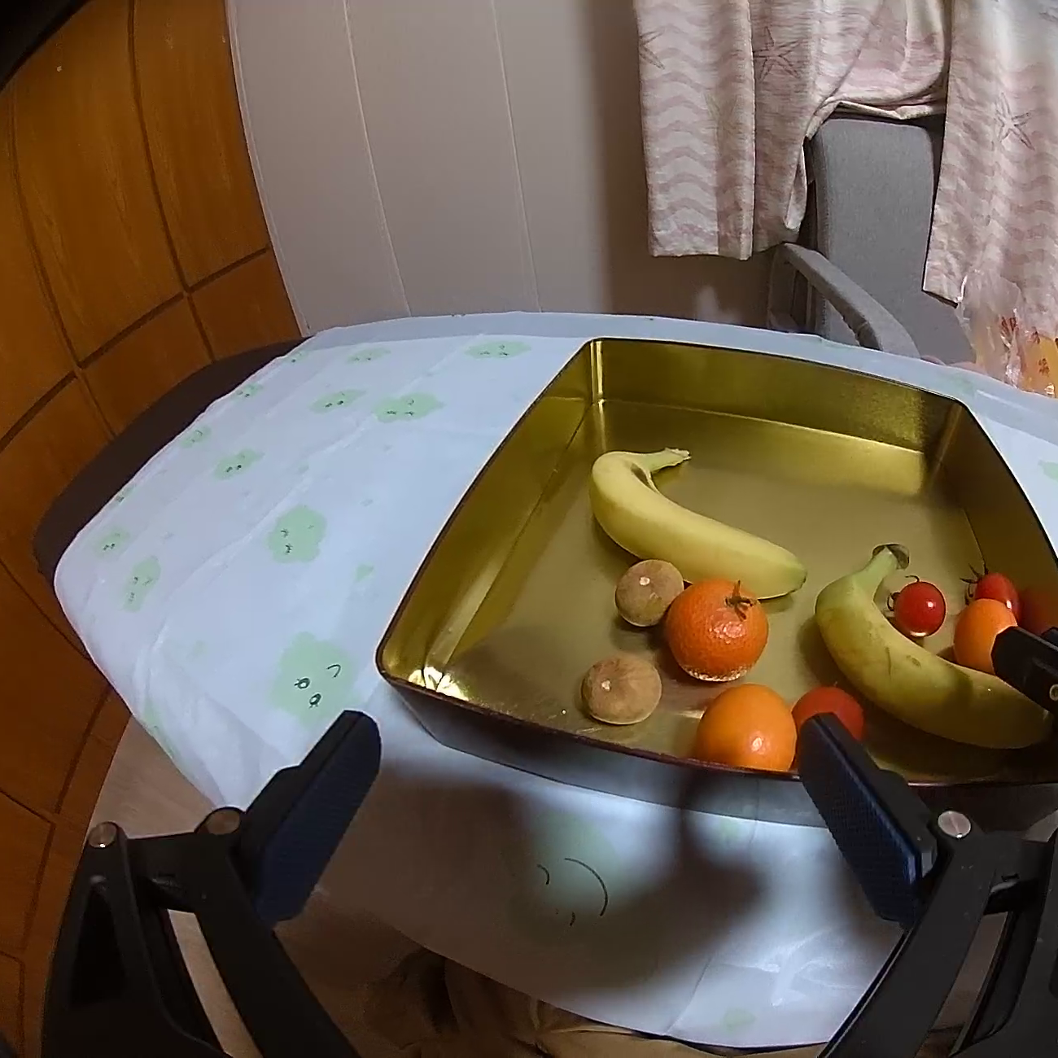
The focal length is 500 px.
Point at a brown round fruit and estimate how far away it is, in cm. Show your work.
Position in the image: (620, 688)
Endpoints: (582, 689), (661, 689)
Span in pixels = 661 - 582 = 79 px
Real span ≈ 2.9 cm
Depth = focal length × real span / span in pixels = 500 × 2.9 / 79 = 18.4 cm
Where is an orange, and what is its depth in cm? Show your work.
Position in the image: (714, 626)
Endpoints: (678, 595), (752, 665)
Span in pixels = √((752 - 678)² + (665 - 595)²) = 102 px
Real span ≈ 3.9 cm
Depth = focal length × real span / span in pixels = 500 × 3.9 / 102 = 19.1 cm
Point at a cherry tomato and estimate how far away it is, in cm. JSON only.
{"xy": [824, 699], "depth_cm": 16.2}
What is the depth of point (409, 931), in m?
0.136
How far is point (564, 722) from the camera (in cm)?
18.8
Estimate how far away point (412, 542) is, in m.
0.274
